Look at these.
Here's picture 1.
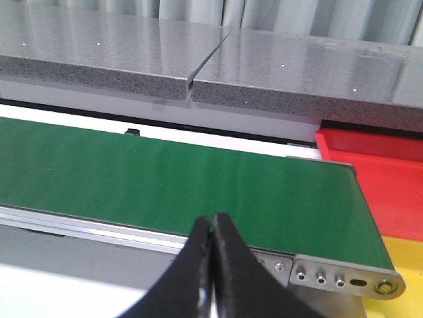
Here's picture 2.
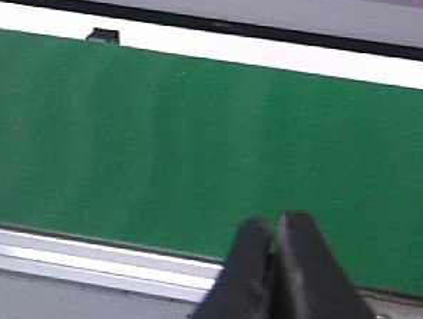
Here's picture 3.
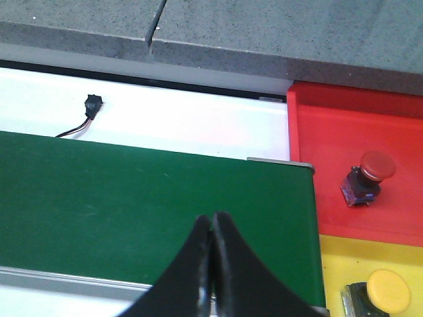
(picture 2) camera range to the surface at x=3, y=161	30.6cm
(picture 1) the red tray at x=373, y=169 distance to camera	50.1cm
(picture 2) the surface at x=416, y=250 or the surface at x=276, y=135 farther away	The surface at x=276, y=135
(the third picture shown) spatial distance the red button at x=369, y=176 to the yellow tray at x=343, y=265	10.7cm
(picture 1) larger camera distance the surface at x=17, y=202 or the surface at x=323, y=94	The surface at x=323, y=94
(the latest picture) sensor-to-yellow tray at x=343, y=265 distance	37.8cm
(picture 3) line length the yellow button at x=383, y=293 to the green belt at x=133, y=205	24.5cm
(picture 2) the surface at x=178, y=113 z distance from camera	34.0cm
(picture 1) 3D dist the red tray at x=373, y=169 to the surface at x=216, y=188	30.8cm
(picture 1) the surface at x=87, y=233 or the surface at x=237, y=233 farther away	The surface at x=87, y=233
